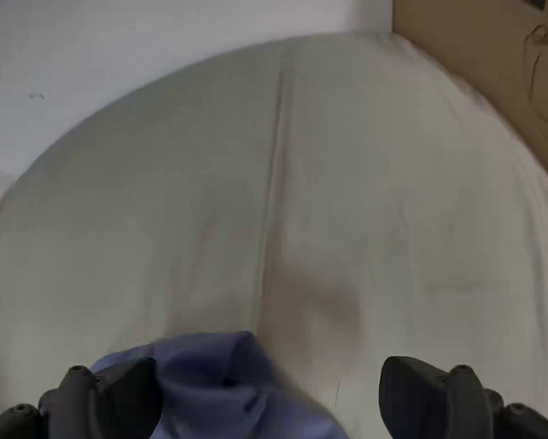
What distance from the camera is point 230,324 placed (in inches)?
5.09

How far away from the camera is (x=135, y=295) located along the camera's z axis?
152mm

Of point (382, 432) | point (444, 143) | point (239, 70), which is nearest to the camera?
point (382, 432)

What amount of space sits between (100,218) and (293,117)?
223 millimetres

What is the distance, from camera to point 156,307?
0.143 metres

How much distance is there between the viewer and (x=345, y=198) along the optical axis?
16.3 centimetres

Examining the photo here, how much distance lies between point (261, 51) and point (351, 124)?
28.3 centimetres

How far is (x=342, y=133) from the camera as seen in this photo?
0.201 meters

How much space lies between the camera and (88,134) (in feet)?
1.196

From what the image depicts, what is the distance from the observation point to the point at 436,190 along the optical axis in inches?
6.06

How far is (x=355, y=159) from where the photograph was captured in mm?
182

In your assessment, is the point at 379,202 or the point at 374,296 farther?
the point at 379,202

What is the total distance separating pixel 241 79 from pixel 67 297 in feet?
1.120

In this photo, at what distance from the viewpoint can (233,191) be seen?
0.186 meters

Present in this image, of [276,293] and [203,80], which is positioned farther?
[203,80]

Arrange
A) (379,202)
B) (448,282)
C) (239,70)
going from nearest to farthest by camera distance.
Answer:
(448,282), (379,202), (239,70)

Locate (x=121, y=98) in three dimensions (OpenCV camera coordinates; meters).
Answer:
(-0.332, -0.283, 0.423)

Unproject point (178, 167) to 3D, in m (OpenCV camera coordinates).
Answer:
(-0.091, -0.052, 0.218)

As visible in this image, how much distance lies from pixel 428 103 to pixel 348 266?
0.223 meters

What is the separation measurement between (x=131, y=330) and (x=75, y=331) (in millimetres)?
74

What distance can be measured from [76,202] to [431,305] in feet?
1.244

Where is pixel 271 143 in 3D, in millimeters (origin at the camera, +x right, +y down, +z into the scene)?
(-2, -68, 209)

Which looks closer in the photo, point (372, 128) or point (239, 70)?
point (372, 128)
